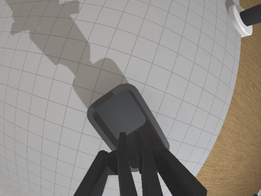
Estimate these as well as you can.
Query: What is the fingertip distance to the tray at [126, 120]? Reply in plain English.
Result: 2.5 in from the fingertips.
